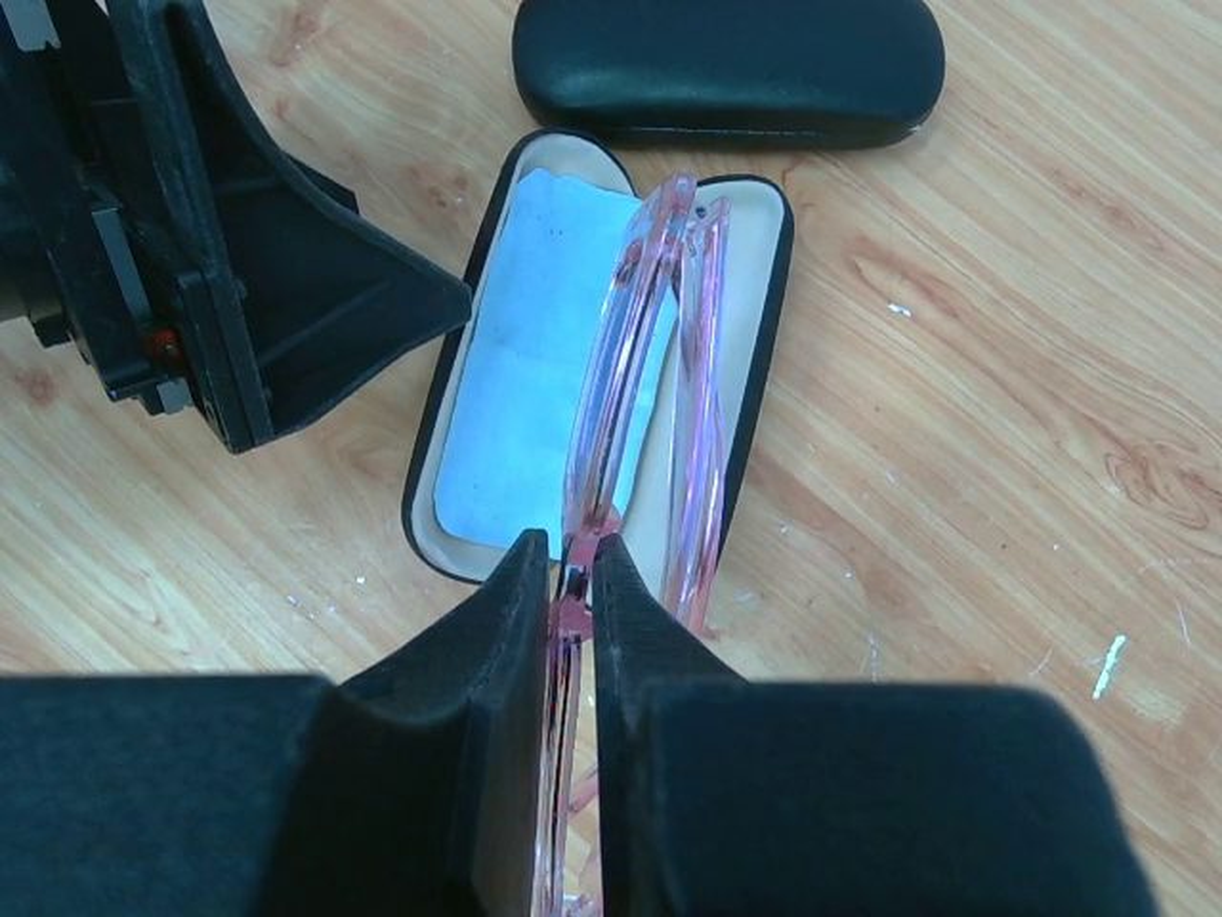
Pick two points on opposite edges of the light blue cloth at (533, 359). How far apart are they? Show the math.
True size ~ 13.5 cm
Edges: (491, 544), (575, 179)
Size in the image = sqrt((575 - 491)**2 + (544 - 179)**2) = 375 px
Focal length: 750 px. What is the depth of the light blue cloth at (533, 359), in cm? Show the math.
Distance from the camera = focal length * true size / size in the image = 750 * 13.5 / 375 = 27.0 cm
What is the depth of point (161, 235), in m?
0.159
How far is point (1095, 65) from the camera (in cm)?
30.5
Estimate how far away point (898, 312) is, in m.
0.291
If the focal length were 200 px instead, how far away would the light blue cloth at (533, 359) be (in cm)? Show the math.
Distance from the camera = focal length * true size / size in the image = 200 * 13.5 / 375 = 7.2 cm
